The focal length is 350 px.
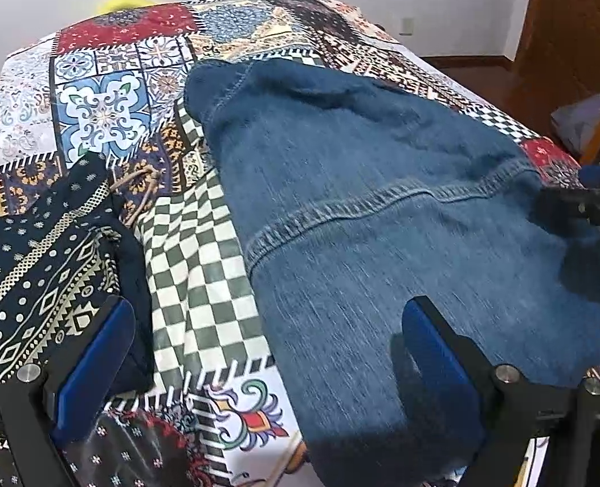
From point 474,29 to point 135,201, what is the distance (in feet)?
6.691

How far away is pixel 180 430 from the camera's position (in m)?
0.191

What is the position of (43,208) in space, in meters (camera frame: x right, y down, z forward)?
(-0.285, -0.031, 0.311)

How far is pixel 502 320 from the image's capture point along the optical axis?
141 mm

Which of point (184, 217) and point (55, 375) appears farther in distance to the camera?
point (184, 217)

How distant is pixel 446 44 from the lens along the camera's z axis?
1.573 metres

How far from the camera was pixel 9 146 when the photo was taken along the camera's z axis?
1.026 feet

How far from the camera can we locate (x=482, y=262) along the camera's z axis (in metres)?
0.165

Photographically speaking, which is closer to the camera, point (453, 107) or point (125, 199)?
point (125, 199)

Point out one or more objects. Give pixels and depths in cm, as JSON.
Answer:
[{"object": "dark patterned cloth", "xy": [39, 270], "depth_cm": 25.5}, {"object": "jeans", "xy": [382, 248], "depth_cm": 16.8}]

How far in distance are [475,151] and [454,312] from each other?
0.128 m

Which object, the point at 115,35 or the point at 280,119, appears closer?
the point at 280,119

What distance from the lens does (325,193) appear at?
18.6cm

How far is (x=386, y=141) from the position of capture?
22.6 centimetres

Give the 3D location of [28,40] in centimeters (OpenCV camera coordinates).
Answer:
(-101.1, -73.5, 83.7)

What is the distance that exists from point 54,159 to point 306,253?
377 mm

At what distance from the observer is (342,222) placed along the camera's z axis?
0.571 feet

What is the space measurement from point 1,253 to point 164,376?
218 millimetres
